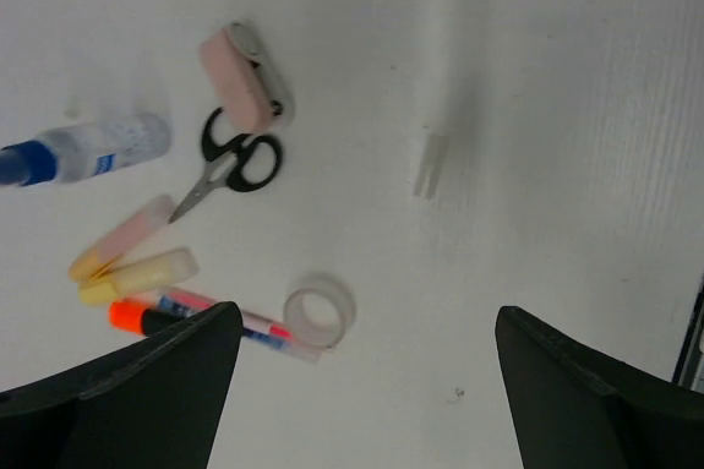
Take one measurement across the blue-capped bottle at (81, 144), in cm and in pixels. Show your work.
Physical size ≈ 3.2 cm
Opposite edges: (78, 124), (88, 178)
Size in pixels = √((88 - 78)² + (178 - 124)²) = 55 px
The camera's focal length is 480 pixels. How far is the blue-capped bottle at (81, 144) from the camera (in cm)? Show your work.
Depth = focal length × physical size / size in pixels = 480 × 3.2 / 55 = 27.9 cm
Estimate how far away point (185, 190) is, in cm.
35.3
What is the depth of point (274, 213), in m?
0.341
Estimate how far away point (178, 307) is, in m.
0.390
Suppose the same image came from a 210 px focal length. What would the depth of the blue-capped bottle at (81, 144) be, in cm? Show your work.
Depth = focal length × physical size / size in pixels = 210 × 3.2 / 55 = 12.2 cm
